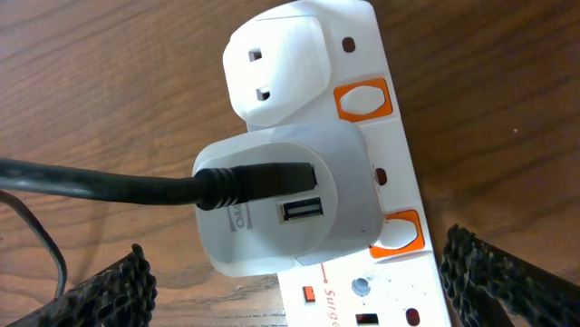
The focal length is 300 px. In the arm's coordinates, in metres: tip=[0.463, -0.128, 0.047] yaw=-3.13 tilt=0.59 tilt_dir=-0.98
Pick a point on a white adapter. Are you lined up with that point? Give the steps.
White adapter: at (290, 204)
Going straight down, the gripper lands at: (286, 270)
Offset right in the image ≈ 0.002 m
Offset up in the image ≈ 0.021 m
Image right, in the arm's axes = (cos(yaw), sin(yaw)) = (cos(-3.13), sin(-3.13)) = (-1.000, -0.012)
Image up, in the arm's axes = (-sin(yaw), cos(yaw)) = (0.012, -1.000)
Move = offset right × image right + offset up × image up = 0.002 × (-1.000, -0.012) + 0.021 × (0.012, -1.000) = (-0.002, -0.021) m
Target = tip + move = (0.463, -0.128) + (-0.002, -0.021) = (0.461, -0.149) m
Distance to move = √((-0.002)² + (-0.021)²) = 0.021 m
Lined up (within 0.02 m)? 0.021 ≥ 0.02, so no
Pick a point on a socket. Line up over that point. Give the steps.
Socket: at (390, 291)
Going straight down, the gripper lands at: (286, 270)
Offset right in the image ≈ 0.031 m
Offset up in the image ≈ -0.013 m
Image right, in the arm's axes = (cos(yaw), sin(yaw)) = (cos(-3.13), sin(-3.13)) = (-1.000, -0.012)
Image up, in the arm's axes = (-sin(yaw), cos(yaw)) = (0.012, -1.000)
Move = offset right × image right + offset up × image up = 0.031 × (-1.000, -0.012) + (-0.013) × (0.012, -1.000) = (-0.031, 0.013) m
Target = tip + move = (0.463, -0.128) + (-0.031, 0.013) = (0.432, -0.115) m
Distance to move = √((-0.031)² + 0.013²) = 0.034 m
Lined up before the move (within 0.02 m)? 0.034 ≥ 0.02, so no
